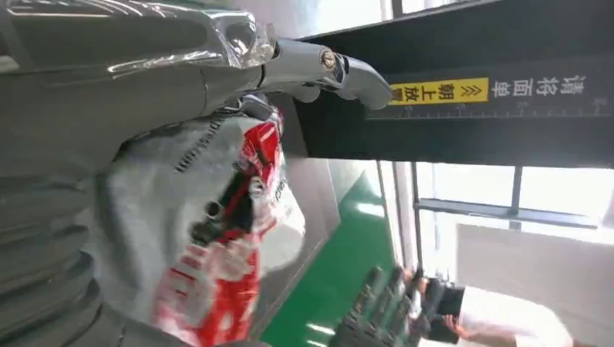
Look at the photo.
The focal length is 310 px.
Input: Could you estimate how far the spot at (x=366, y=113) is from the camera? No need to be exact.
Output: 13in.
